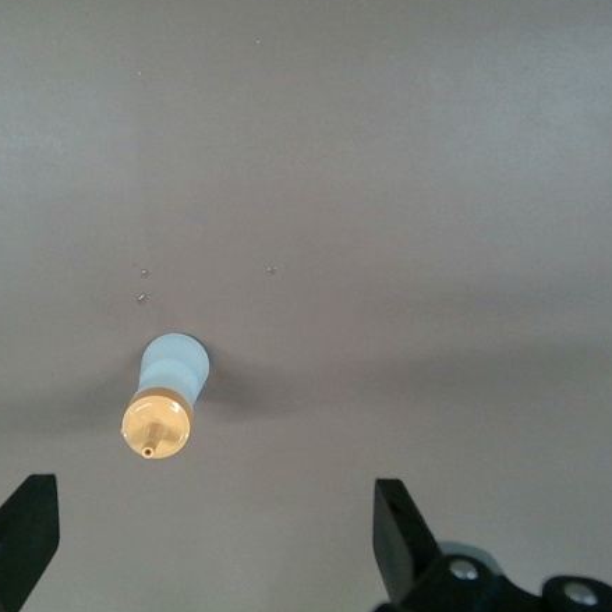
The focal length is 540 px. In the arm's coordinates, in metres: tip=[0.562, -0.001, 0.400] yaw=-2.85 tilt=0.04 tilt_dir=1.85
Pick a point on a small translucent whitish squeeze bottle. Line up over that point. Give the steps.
Small translucent whitish squeeze bottle: pixel (158, 420)
Going straight down, the gripper lands at: (241, 292)
Error right in the image: about -0.062 m
Error up in the image: about -0.073 m
Image right, in the arm's axes = (cos(yaw), sin(yaw)) = (cos(-2.85), sin(-2.85)) = (-0.958, -0.287)
Image up, in the arm's axes = (-sin(yaw), cos(yaw)) = (0.287, -0.958)
Move = error right * image right + error up * image up = -0.062 * (-0.958, -0.287) + (-0.073) * (0.287, -0.958) = (0.038, 0.088) m
Goal = tip + move = (0.562, -0.001) + (0.038, 0.088) = (0.600, 0.087) m
Length of the move = sqrt(0.038^2 + 0.088^2) = 0.096 m
Lined up before the move (within 0.02 m)? 0.096 >= 0.02, so no
